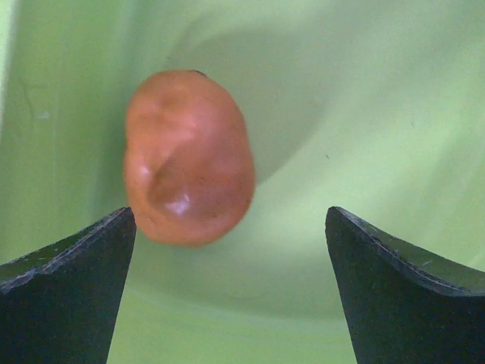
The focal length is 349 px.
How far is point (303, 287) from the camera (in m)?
0.246
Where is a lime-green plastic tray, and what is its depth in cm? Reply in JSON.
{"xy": [411, 98], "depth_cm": 21.6}
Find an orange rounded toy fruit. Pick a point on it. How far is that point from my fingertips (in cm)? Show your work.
Where the fingertips would meet: pixel (229, 213), depth ~ 14.9 cm
Orange rounded toy fruit: pixel (188, 167), depth ~ 15.4 cm
Ahead = object depth - fingertip depth = 15.4 - 14.9 = 0.5 cm
Right of the fingertips ~ -1.8 cm
Down from the fingertips ~ -1.9 cm
Straight-line distance = sqrt(ahead**2 + right**2 + down**2) = sqrt(0.5**2 + (-1.8)**2 + (-1.9)**2) = 2.7 cm
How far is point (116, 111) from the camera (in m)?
0.191
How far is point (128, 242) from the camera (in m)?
0.138
